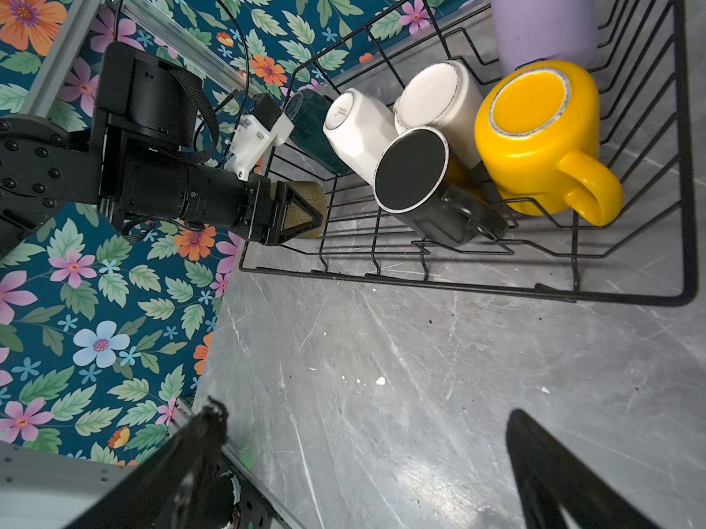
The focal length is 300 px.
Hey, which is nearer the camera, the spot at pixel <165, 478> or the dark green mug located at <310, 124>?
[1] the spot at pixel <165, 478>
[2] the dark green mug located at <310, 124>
1
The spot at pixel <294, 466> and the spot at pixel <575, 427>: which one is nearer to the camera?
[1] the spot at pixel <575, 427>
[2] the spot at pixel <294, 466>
1
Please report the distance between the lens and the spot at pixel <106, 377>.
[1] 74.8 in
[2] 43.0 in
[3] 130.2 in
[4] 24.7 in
4
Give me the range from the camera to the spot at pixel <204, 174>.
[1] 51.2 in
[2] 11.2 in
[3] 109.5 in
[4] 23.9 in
2
